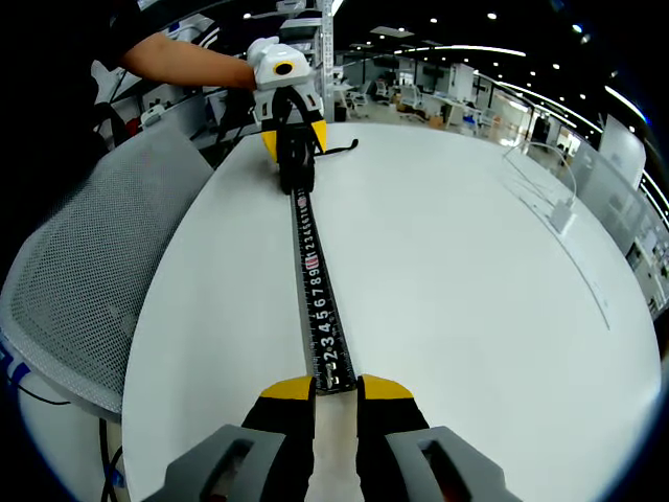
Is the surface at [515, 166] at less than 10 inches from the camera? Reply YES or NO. NO
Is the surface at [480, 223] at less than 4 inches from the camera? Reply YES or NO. NO
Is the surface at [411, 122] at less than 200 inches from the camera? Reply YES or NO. YES
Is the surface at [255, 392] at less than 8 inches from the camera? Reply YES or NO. YES
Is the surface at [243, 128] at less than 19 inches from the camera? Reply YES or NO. NO
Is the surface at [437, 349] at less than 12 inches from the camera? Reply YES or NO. YES
